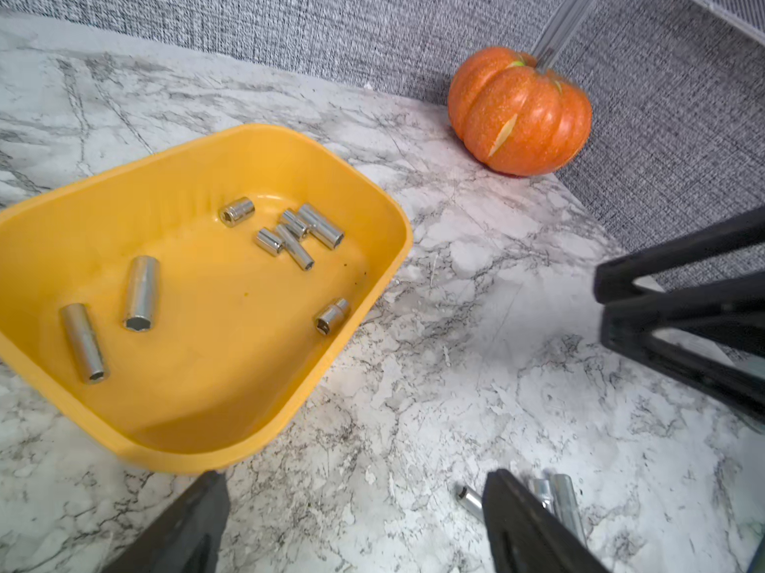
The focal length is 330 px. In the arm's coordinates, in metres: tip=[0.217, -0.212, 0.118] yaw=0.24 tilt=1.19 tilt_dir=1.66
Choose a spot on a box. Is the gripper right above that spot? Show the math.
Box: at (235, 301)
Where the gripper would land: (274, 530)
Gap right in the picture ≈ -0.047 m
Gap up in the picture ≈ 0.125 m
Picture right, in the arm's axes = (cos(yaw), sin(yaw)) = (cos(0.24), sin(0.24)) = (0.971, 0.238)
Picture up, in the arm's axes = (-sin(yaw), cos(yaw)) = (-0.238, 0.971)
Move = gap right × picture right + gap up × picture up = -0.047 × (0.971, 0.238) + 0.125 × (-0.238, 0.971) = (-0.075, 0.110) m
Target = tip + move = (0.217, -0.212) + (-0.075, 0.110) = (0.142, -0.102) m
Distance to move = √((-0.075)² + 0.110²) = 0.133 m
Lined up (within 0.02 m)? 0.133 ≥ 0.02, so no
